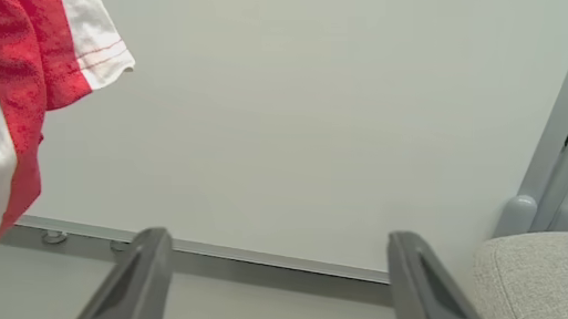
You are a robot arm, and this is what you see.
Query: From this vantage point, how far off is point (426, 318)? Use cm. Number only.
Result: 8.3
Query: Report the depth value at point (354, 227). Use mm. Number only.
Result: 761
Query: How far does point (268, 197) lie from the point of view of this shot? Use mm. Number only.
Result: 750
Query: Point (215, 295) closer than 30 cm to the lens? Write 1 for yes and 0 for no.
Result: 0
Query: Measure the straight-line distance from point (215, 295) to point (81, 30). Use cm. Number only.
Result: 61.8
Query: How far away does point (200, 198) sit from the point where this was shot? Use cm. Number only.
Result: 76.0
